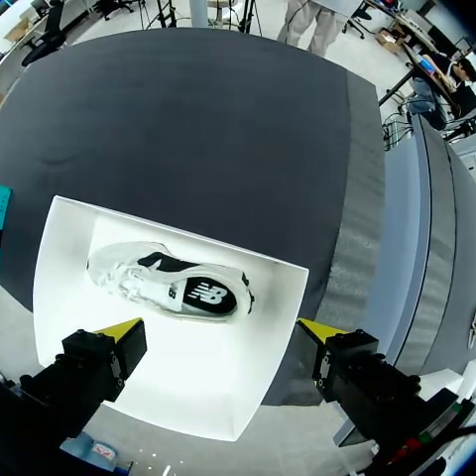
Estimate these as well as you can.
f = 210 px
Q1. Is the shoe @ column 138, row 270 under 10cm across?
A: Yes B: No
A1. A

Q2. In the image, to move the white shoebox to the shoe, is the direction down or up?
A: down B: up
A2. B

